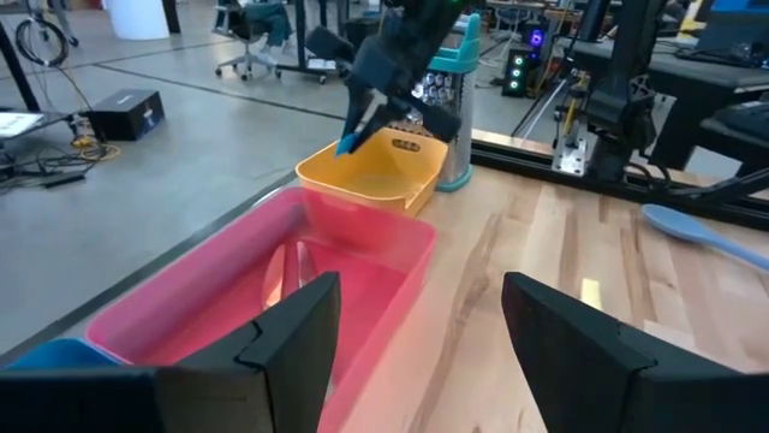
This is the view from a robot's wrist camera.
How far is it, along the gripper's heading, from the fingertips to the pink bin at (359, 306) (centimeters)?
24.4 cm in the pointing direction.
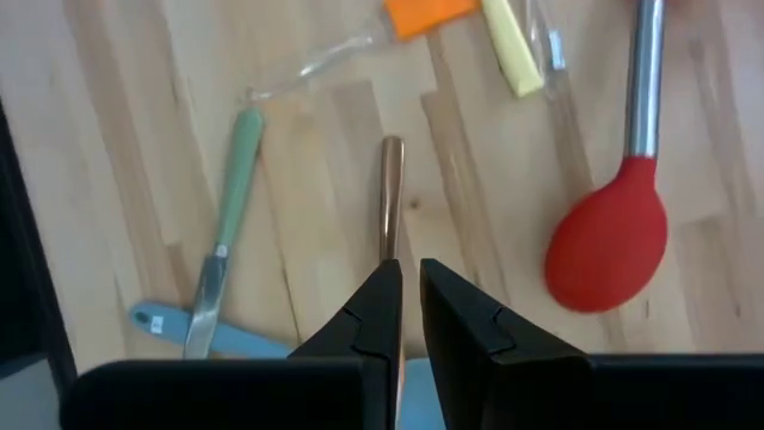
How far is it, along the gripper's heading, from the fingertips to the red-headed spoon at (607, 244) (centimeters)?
12.7 cm in the pointing direction.
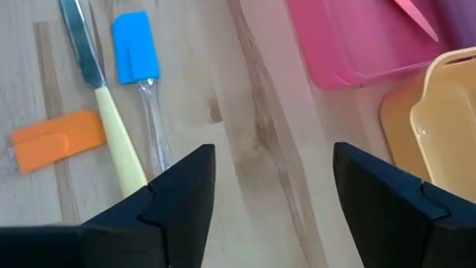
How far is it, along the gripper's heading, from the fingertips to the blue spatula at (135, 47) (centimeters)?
16.5 cm in the pointing direction.
